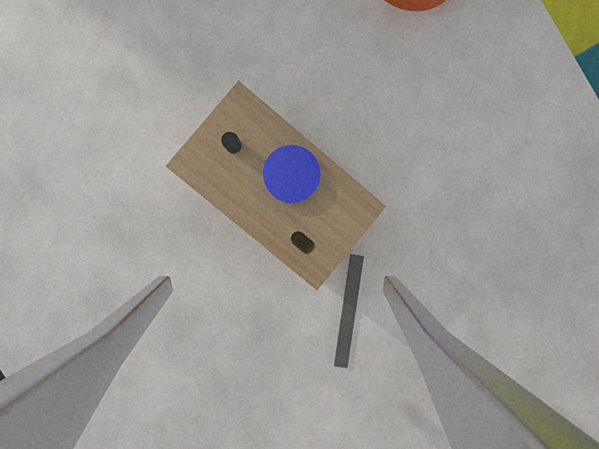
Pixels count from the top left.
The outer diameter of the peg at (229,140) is 11 mm.
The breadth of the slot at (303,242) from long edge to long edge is 10 mm.
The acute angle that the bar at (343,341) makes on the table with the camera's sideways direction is 82 deg.
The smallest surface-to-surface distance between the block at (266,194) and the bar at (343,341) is 15 mm.
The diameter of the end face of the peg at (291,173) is 36 mm.
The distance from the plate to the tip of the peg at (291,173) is 6 mm.
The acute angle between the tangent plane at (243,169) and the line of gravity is 90 deg.
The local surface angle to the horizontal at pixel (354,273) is 0 deg.
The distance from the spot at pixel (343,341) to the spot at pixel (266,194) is 144 mm.
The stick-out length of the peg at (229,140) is 10 mm.
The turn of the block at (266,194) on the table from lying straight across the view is 40 deg.
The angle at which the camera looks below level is 87 deg.
